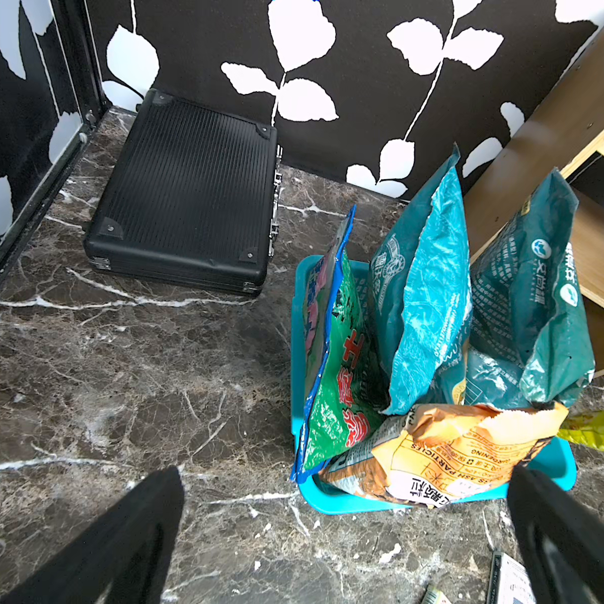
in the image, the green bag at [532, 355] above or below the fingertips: above
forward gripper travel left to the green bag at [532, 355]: 14.2 cm
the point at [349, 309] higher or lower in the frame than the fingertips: higher
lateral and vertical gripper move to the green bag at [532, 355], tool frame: right: 13.7 cm / down: 6.4 cm
